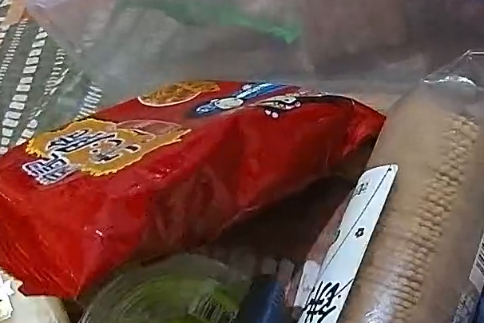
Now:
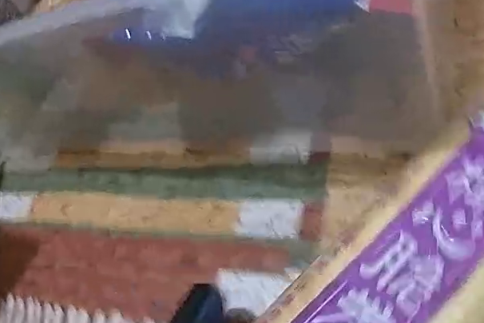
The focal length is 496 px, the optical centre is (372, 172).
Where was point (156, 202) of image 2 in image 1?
hidden
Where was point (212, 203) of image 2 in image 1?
hidden
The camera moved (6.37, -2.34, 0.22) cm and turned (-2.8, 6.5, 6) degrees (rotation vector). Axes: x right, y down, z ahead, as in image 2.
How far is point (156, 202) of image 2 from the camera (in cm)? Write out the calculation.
Same point in image 1: hidden, so can't triangulate
Depth ≈ 15.2 cm
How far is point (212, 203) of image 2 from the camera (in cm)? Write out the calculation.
Same point in image 1: hidden, so can't triangulate
Depth ≈ 14.8 cm
